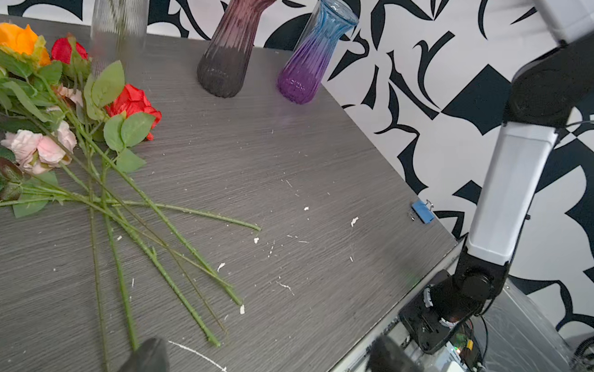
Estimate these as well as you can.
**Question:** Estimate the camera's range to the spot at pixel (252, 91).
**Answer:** Around 74.2 cm.

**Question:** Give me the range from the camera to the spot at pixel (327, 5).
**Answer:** Around 67.7 cm.

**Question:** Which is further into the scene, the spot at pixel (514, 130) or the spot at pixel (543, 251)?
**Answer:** The spot at pixel (543, 251).

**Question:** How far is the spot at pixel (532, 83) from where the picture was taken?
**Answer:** Around 38.5 cm.

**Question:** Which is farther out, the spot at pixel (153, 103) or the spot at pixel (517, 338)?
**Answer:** The spot at pixel (517, 338).

